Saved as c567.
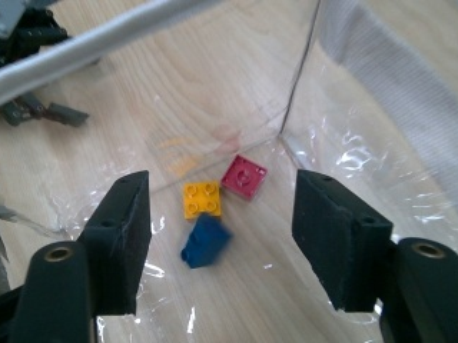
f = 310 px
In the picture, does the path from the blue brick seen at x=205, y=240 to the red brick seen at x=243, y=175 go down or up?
Up
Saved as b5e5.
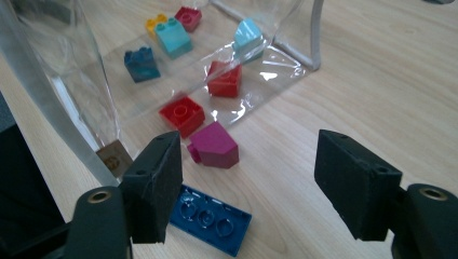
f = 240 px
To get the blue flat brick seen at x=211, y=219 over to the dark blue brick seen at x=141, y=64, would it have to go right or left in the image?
Left
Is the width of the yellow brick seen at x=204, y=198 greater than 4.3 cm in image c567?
No
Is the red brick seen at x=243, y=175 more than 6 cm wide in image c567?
No
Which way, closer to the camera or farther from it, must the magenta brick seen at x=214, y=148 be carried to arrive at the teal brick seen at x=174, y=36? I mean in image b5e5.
Farther
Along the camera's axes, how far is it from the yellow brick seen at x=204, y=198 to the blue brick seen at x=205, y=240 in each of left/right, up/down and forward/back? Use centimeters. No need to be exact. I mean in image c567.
0 cm right, 3 cm down, 1 cm back
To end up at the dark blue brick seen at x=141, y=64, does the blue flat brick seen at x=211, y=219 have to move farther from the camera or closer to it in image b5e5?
Farther
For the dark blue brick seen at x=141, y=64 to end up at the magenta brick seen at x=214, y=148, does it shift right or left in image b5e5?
Right
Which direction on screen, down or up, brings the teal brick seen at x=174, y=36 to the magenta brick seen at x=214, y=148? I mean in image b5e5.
Down
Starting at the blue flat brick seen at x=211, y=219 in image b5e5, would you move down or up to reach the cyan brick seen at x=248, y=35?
Up
